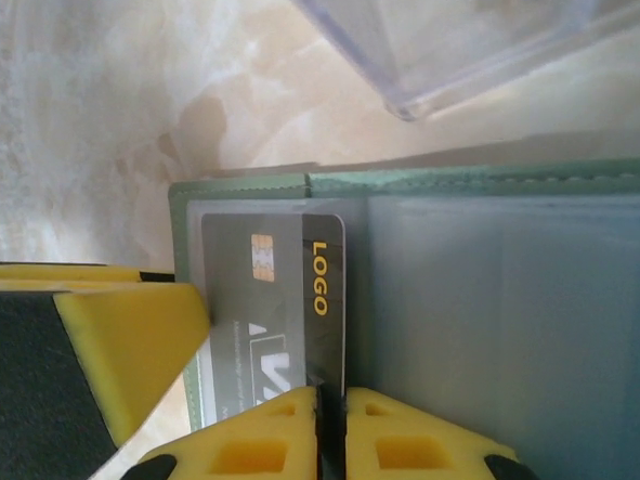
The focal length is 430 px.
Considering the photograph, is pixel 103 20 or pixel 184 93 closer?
pixel 184 93

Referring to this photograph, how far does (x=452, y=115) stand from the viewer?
77mm

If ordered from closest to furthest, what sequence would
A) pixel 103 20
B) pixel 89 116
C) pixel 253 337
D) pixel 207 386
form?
pixel 253 337 < pixel 207 386 < pixel 103 20 < pixel 89 116

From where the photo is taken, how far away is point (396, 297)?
0.263 ft

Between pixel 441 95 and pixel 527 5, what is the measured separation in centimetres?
1.9

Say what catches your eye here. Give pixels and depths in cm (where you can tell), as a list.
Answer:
- card holder [505, 341]: 6.7 cm
- clear plastic box [459, 37]
- black credit card [298, 308]: 9.6 cm

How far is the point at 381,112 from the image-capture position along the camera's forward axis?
0.09 m

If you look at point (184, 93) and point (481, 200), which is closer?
point (481, 200)

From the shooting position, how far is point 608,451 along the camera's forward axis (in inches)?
2.31

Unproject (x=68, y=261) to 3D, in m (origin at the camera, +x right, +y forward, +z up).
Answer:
(-0.134, 0.229, -0.012)

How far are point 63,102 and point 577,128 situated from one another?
21.7 cm

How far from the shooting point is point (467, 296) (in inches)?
2.78

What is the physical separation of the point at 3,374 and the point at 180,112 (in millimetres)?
88

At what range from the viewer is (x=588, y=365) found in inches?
2.32

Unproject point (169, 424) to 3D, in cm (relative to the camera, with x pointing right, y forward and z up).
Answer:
(-6.2, 17.3, -7.5)

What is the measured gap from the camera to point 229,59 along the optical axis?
11.7cm

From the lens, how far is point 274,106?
0.11 m

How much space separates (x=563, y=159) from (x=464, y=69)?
0.92 inches
